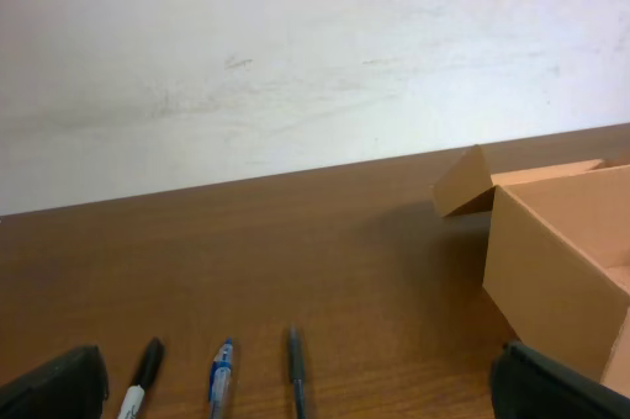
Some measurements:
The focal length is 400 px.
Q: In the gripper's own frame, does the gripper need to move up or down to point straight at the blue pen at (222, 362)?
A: down
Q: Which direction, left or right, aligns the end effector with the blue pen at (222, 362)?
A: left
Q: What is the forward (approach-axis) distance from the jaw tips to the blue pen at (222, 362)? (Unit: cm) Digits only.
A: 15
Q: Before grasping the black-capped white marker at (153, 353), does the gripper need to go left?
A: yes
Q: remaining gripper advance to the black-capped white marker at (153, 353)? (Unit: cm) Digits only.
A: 17
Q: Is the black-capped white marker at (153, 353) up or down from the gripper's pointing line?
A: down
